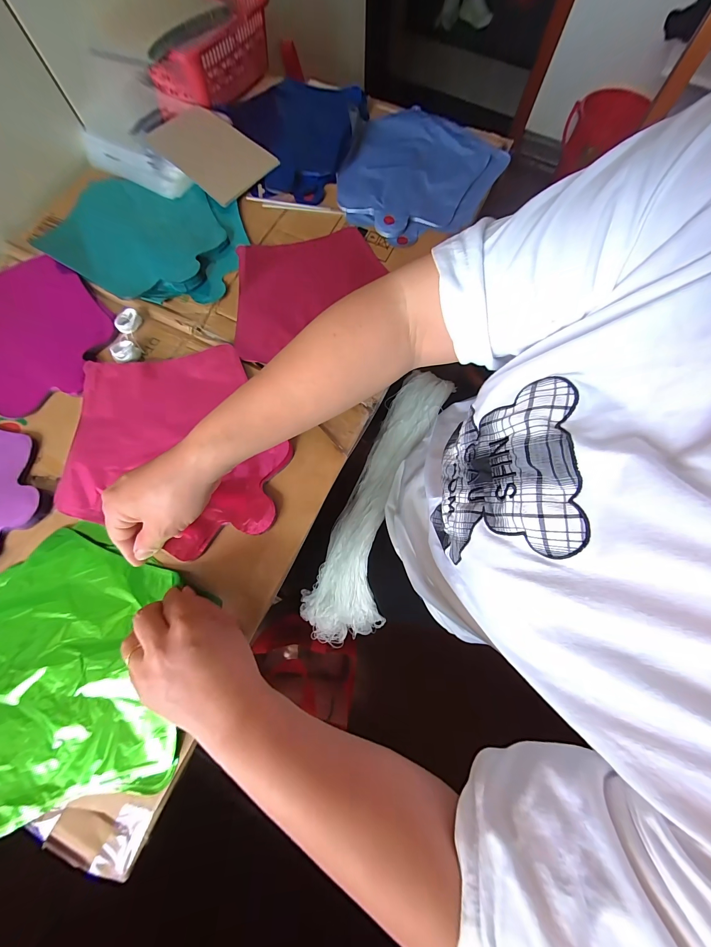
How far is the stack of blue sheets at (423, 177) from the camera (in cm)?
47.2
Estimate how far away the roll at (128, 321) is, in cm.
39.2
